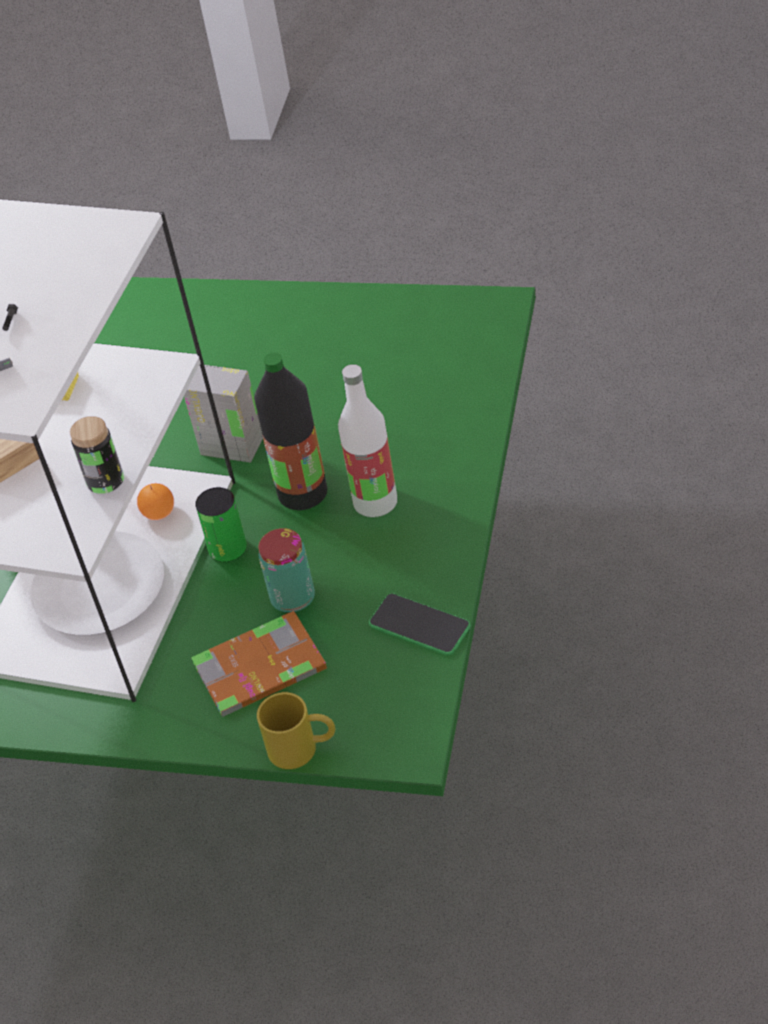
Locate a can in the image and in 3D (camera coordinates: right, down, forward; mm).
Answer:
(221, 524), at (-266, 20, 2810)

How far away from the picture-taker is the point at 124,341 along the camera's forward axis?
3.303 metres

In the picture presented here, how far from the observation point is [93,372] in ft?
9.153

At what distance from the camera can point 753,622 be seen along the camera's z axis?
3.493 metres

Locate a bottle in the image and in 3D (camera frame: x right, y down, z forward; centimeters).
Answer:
(290, 436), at (-15.3, -12.4, 281.3)

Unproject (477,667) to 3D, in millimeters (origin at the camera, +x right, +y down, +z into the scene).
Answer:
(191, 318, 3500)

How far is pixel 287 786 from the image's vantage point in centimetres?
335.8

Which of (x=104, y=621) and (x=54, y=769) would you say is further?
(x=54, y=769)

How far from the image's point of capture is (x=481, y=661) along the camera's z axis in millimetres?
3509

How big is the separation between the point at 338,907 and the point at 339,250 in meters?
1.933

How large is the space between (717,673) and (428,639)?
3.070 ft

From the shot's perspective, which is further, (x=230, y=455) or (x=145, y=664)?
(x=230, y=455)

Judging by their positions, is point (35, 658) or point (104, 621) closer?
point (104, 621)

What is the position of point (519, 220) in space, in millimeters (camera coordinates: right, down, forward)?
(354, -761, 4475)

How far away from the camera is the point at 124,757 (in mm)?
2631

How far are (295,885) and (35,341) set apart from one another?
1272 millimetres

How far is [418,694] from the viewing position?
264.5 cm

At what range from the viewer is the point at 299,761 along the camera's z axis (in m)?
2.571

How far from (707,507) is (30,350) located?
1.797 m
